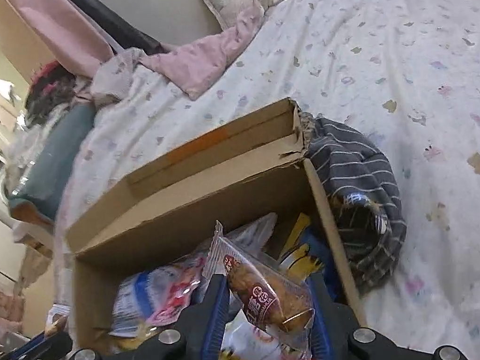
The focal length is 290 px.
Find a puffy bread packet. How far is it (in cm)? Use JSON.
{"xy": [276, 304], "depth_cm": 11.1}
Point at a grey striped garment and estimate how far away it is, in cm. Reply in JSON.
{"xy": [357, 178], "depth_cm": 28.0}
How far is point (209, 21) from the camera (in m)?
1.27
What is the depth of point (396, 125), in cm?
33.6
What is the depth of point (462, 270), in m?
0.22
